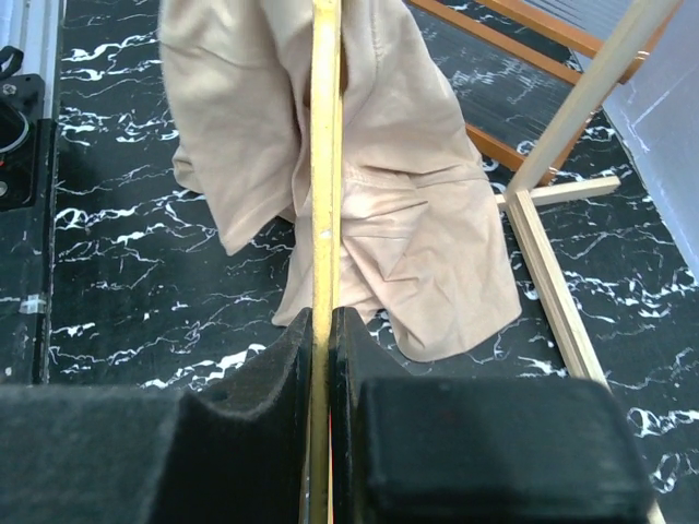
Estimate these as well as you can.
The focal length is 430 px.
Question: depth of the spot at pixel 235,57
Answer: About 24.4 centimeters.

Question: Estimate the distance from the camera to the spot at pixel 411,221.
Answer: About 40.2 centimeters.

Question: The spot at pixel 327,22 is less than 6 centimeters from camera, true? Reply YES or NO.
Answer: NO.

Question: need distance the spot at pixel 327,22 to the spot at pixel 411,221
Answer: About 29.6 centimeters.

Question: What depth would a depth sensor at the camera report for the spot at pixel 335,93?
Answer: About 11.5 centimeters.

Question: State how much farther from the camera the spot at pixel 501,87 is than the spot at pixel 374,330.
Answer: About 13.3 centimeters.

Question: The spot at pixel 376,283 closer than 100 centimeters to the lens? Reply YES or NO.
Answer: YES.

